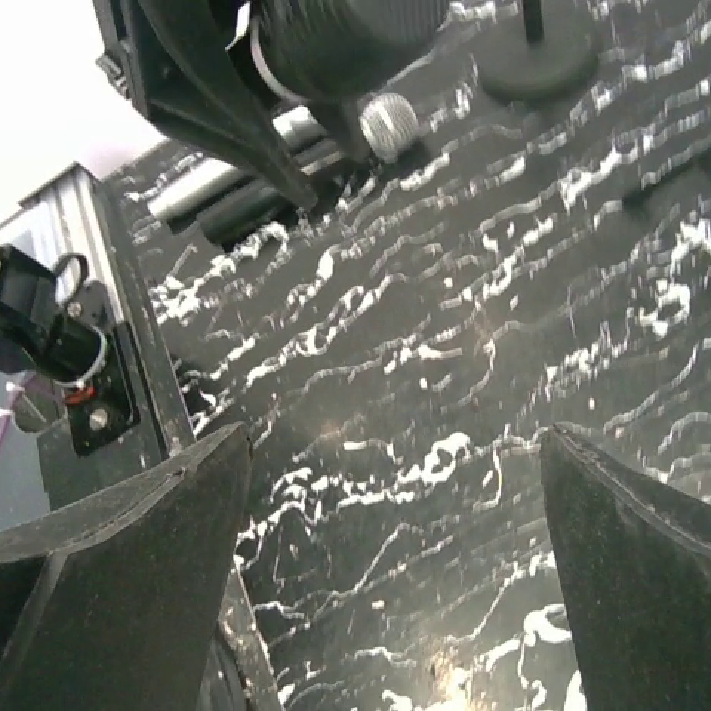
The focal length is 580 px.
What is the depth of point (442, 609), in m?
0.382
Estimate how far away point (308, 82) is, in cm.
19.6
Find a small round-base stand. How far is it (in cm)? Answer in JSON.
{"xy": [538, 55], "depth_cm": 53.1}
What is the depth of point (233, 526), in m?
0.135
